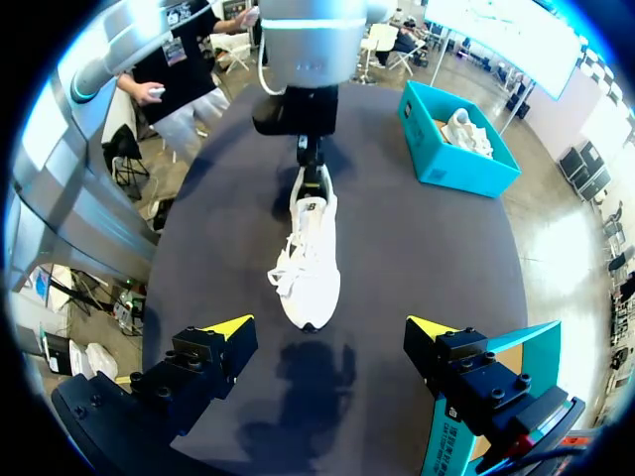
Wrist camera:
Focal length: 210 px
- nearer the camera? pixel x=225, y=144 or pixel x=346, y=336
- Pixel x=346, y=336 is nearer.
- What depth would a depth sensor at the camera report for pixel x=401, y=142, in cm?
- About 56.0 centimeters from the camera.
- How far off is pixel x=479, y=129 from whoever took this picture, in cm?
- I'd estimate 46.9 centimeters.
